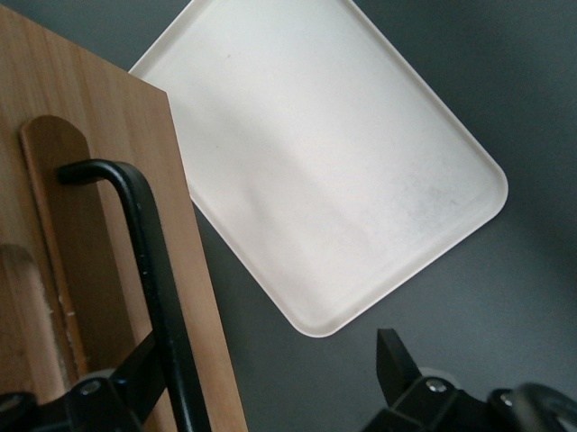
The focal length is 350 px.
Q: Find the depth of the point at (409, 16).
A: 34.4 cm
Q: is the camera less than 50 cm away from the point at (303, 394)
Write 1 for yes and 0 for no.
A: 1
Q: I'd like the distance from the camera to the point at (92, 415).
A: 8.1 cm
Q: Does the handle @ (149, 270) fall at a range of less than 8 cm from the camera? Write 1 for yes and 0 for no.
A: 0
